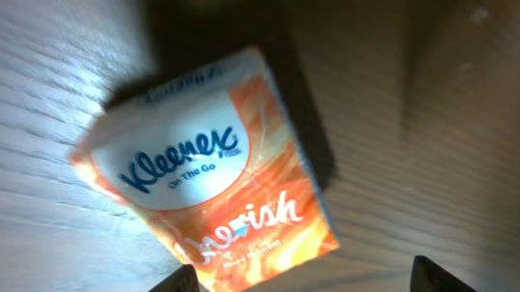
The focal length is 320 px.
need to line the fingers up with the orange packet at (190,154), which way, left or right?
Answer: Left.
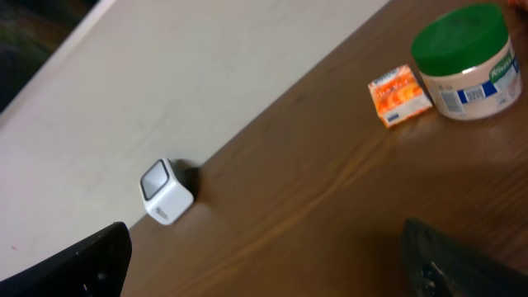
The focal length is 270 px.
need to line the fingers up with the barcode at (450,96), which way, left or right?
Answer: Right.
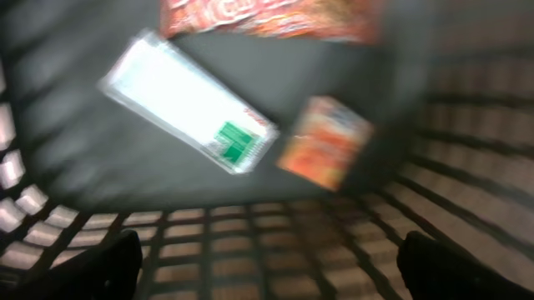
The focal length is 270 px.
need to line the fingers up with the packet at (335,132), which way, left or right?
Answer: Right.
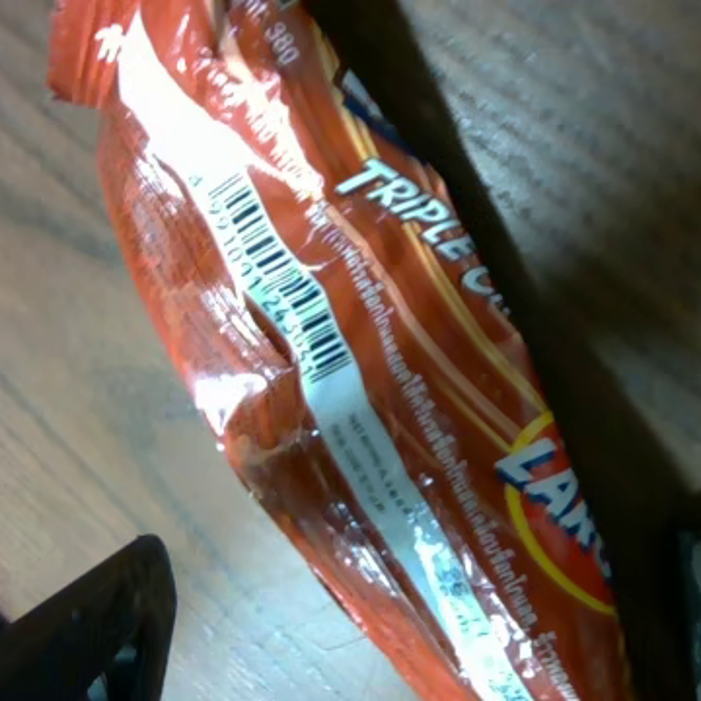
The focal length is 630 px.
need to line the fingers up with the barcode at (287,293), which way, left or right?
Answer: Left.
